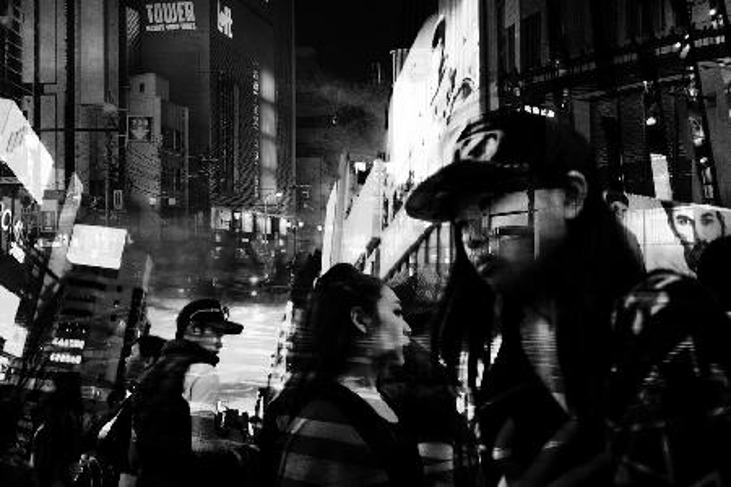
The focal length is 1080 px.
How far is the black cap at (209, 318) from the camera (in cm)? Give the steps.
Endpoints: (175, 331), (243, 327)
Actual span ≈ 27.5 cm
Span in the image = √((243 - 175)² + (331 - 327)²) = 68 px
Depth = focal length · actual span / span in the image = 1080 · 27.5 / 68 = 436.8 cm
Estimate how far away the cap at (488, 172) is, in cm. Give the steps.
Endpoints: (404, 204), (592, 153)
Actual span ≈ 25.8 cm
Span in the image = √((592 - 404)² + (204 - 153)²) = 195 px
Depth = focal length · actual span / span in the image = 1080 · 25.8 / 195 = 142.9 cm
